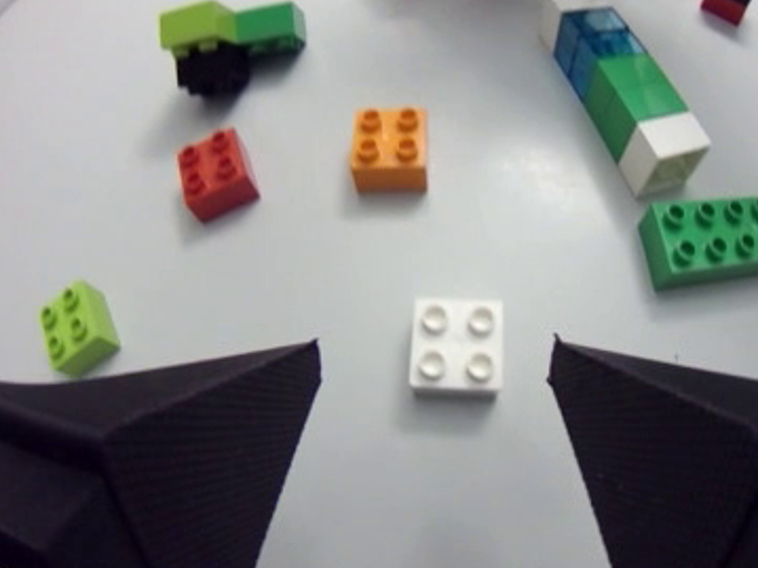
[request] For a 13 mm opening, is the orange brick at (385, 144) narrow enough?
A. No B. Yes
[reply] A
